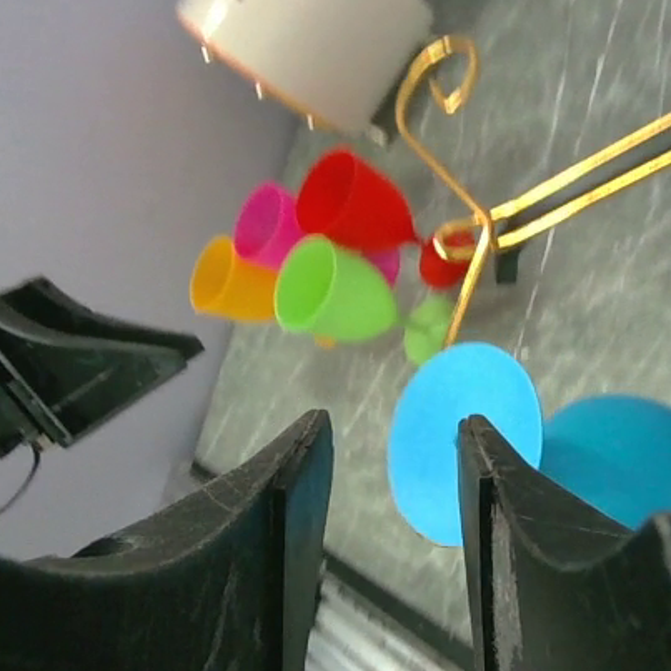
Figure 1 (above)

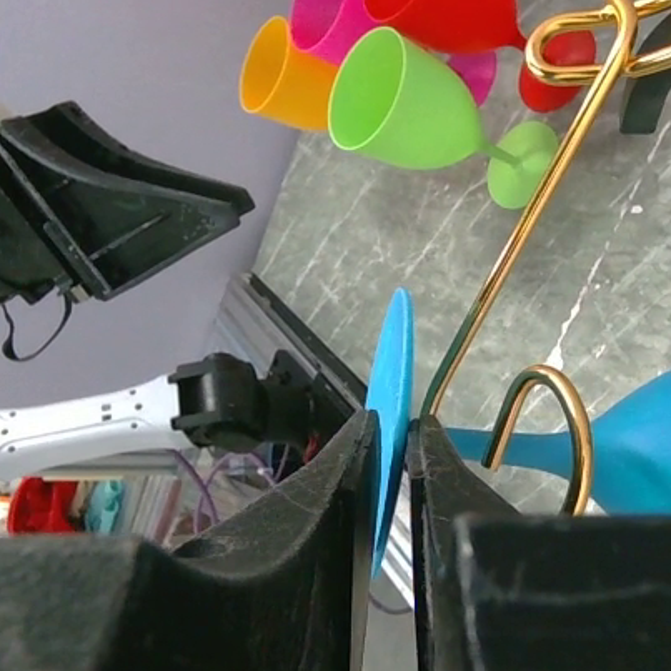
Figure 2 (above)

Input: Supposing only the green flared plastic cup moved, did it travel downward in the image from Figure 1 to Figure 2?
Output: no
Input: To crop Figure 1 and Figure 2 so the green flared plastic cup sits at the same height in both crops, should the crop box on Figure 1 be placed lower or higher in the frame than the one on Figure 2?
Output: lower
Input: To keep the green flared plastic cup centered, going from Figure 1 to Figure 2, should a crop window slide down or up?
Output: up
